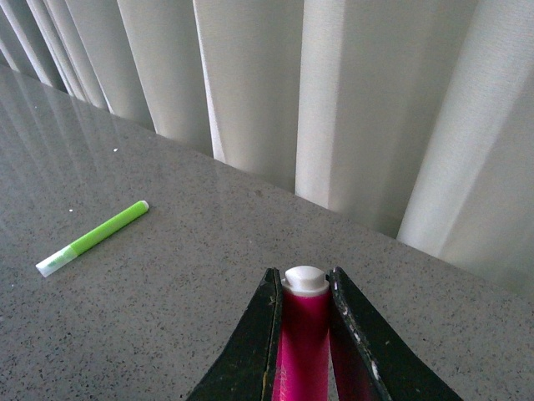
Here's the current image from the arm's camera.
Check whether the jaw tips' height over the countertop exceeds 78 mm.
Yes
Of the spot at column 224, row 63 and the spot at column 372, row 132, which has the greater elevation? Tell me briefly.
The spot at column 224, row 63 is higher.
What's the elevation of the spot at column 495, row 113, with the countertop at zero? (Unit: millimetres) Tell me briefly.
Its height is 166 mm.
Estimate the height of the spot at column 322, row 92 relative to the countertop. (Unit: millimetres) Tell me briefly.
It's 148 mm up.
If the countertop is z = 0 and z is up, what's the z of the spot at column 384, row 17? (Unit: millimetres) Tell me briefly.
Its height is 210 mm.
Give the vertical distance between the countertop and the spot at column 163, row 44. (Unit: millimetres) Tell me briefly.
Its height is 148 mm.
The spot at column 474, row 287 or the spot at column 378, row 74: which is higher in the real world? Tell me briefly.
The spot at column 378, row 74 is higher.
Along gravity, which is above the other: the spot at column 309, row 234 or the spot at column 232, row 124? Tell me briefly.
The spot at column 232, row 124 is higher.
